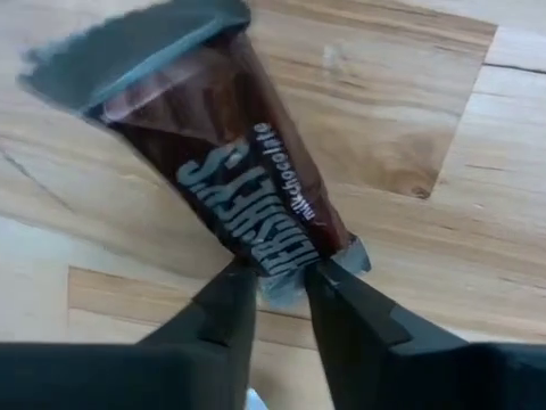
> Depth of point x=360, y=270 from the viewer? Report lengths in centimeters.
9.7cm
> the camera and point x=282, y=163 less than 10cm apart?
yes
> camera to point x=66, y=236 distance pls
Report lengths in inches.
3.9in
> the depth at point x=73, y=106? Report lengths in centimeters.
8.7cm
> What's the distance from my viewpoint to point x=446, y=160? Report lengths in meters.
0.087m
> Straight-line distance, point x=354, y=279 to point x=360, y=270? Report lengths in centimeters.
1.2cm
